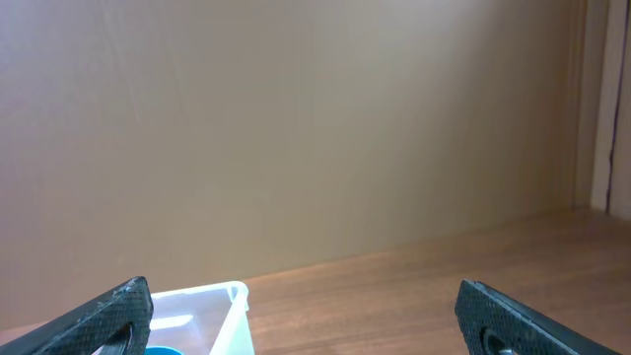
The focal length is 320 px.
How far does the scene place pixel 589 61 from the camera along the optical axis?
585 mm

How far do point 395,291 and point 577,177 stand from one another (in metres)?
0.46

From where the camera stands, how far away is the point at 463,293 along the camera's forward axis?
3.70 inches

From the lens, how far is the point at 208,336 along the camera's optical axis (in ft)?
1.48

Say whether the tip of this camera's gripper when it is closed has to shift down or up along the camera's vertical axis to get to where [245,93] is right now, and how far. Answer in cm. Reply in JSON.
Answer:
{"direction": "up", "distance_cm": 18.8}

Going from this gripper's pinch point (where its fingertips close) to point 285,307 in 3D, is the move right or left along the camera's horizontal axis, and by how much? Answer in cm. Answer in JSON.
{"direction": "left", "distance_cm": 4.9}

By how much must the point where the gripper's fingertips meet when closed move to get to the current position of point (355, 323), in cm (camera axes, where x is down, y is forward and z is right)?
(19.5, 40.1, 6.7)

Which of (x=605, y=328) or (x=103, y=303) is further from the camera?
(x=605, y=328)

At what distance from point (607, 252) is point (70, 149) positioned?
0.97m

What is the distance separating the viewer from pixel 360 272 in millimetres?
625

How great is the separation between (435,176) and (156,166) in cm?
55.3

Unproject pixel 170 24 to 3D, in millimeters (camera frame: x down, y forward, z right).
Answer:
(-265, 552, -248)

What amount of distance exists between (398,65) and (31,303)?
0.93 metres

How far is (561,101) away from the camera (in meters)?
0.60

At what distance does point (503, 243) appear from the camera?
2.006ft

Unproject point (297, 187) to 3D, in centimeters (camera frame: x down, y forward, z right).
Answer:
(2.3, 64.2, -3.1)

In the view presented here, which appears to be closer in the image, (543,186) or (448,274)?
(448,274)

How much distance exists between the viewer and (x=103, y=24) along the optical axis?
55.1 cm

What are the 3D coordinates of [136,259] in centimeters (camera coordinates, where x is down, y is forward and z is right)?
(17.9, 68.2, -37.8)

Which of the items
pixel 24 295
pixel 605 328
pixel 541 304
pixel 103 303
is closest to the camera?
pixel 103 303

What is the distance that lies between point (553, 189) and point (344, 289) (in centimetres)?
47.9

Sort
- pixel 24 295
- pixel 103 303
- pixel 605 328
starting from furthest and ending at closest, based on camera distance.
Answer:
pixel 24 295
pixel 605 328
pixel 103 303

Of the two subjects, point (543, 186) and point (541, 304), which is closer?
point (541, 304)

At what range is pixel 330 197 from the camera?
64.9cm

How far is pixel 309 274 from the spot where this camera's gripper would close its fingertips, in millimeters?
592

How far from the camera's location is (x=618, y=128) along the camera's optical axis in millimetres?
586

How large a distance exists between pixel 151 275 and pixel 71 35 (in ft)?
1.61
